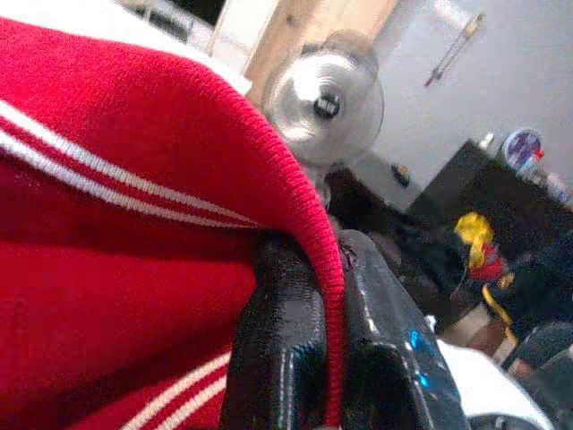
What's the distance from my viewpoint to pixel (251, 221)?
Options: 8.3 centimeters | 4.2 centimeters
8.3 centimeters
How far is pixel (203, 302) to pixel (58, 264)?
Options: 7.5 centimeters | 4.1 centimeters
4.1 centimeters
How far is pixel (218, 141) from me, looking through this camera?
Options: 3.4 centimeters | 7.2 centimeters | 1.6 centimeters | 0.8 centimeters
7.2 centimeters
Need the farther of pixel (214, 126) and pixel (158, 242) from the camera.
Options: pixel (158, 242) | pixel (214, 126)
pixel (158, 242)
How much distance separates the camera from pixel (151, 279)?
Options: 6.1 centimeters | 9.7 centimeters
9.7 centimeters
Range to pixel (203, 302)?
Options: 5.6 centimeters | 9.7 centimeters | 16.7 centimeters | 3.3 centimeters
9.7 centimeters
